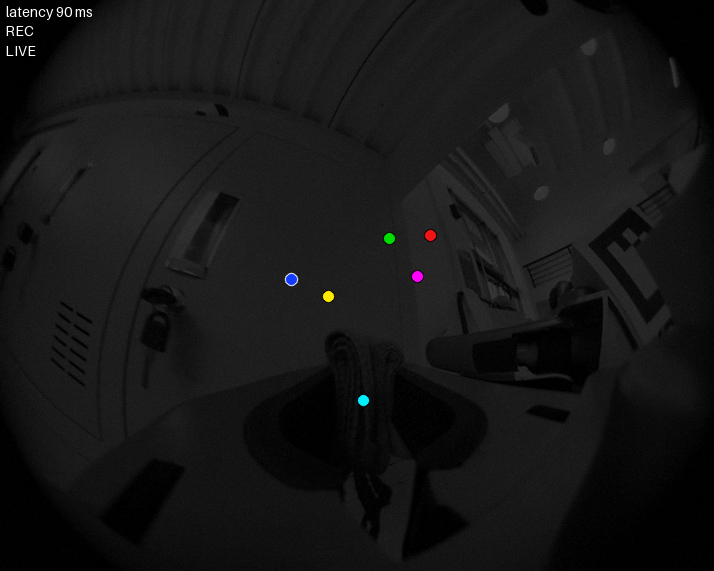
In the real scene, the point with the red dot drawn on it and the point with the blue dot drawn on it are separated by 131.3 centimeters, point to point.
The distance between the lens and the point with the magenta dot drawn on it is 96.9 centimeters.
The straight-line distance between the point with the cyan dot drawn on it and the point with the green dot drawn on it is 21.6 centimeters.
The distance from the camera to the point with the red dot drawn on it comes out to 125.1 centimeters.
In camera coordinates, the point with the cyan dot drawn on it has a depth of 7.7 centimeters.
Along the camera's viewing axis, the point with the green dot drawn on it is 24.5 centimeters out.
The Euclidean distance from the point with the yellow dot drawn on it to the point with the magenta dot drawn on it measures 88.9 centimeters.
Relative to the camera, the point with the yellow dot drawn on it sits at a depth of 16.5 centimeters.
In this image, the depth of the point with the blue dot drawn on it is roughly 15.2 centimeters.
